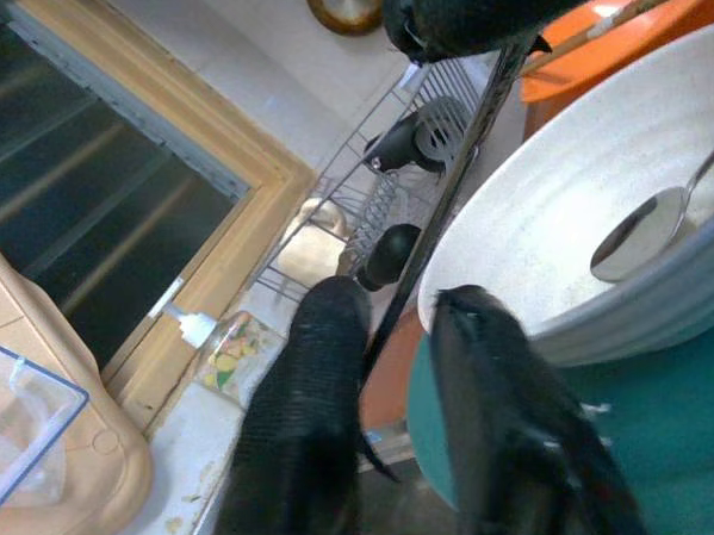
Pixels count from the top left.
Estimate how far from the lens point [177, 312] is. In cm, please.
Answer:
Looks like 42.6 centimeters.
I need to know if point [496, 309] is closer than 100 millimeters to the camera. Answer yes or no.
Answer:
Yes
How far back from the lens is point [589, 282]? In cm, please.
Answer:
22.5 centimeters.
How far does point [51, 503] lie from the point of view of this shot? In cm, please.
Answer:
Approximately 38.8 centimeters.
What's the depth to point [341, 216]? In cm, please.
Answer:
Approximately 54.5 centimeters.
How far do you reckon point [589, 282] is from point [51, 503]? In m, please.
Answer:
Straight line: 0.431 meters.
